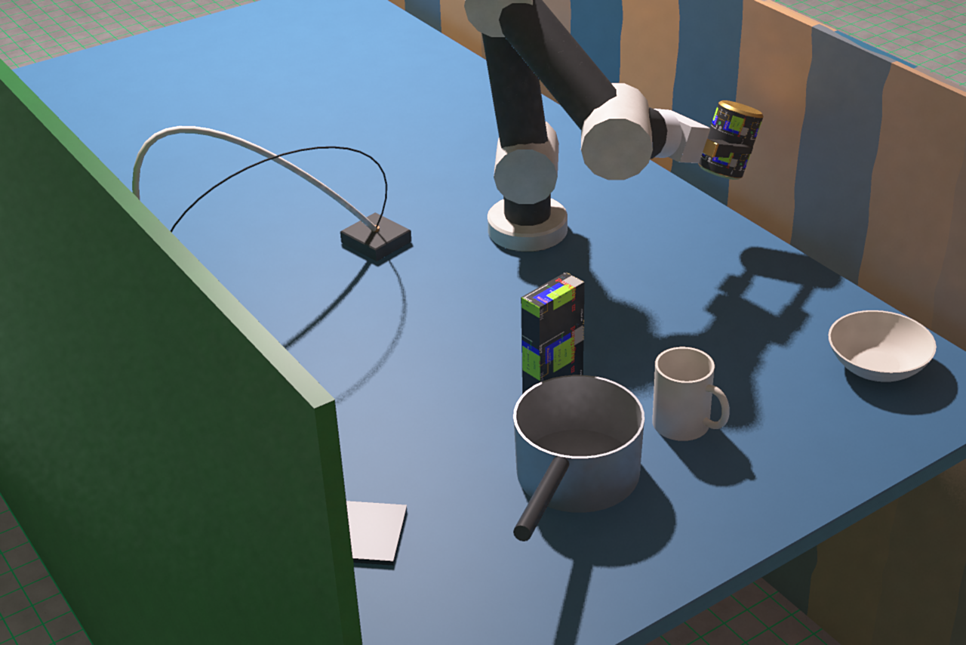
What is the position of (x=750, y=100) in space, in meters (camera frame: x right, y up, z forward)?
(0.439, 0.365, 2.354)

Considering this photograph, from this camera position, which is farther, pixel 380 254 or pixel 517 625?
pixel 380 254

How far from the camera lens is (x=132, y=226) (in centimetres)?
147.0

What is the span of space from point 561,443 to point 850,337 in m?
0.48

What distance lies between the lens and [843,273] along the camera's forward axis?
231.4 cm

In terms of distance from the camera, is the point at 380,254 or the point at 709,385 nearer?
the point at 709,385

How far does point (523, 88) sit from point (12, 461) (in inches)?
50.72

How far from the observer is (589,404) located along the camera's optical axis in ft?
6.41

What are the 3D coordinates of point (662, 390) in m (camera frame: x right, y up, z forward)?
(0.241, -0.091, 1.932)

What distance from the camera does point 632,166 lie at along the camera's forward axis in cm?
206.4

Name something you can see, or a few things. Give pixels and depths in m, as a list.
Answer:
- mug (685,394): 1.916 m
- can (734,131): 2.249 m

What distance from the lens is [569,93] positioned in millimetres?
2083

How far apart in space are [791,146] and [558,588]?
36.33 inches

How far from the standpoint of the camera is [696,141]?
2162mm

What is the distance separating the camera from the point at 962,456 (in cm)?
195.1

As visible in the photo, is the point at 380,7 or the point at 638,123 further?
the point at 380,7

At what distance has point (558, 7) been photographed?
2719mm

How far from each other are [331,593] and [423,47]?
1.86 metres
